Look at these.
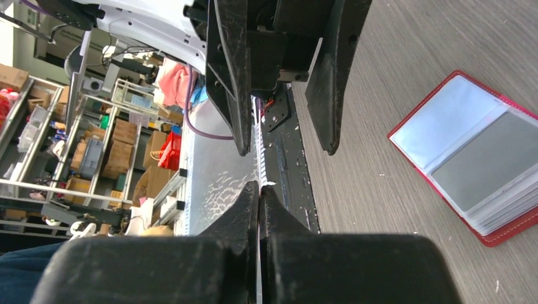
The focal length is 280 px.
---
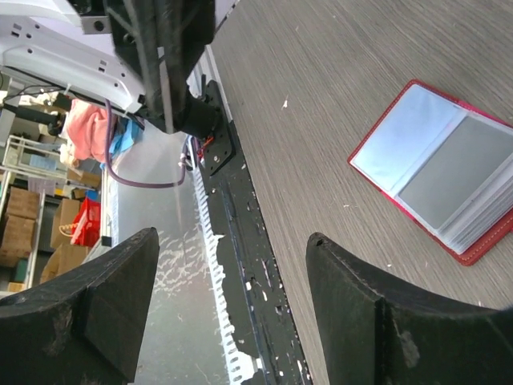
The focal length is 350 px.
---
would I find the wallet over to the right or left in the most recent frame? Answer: Right
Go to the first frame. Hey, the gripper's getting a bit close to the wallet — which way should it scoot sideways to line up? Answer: Right
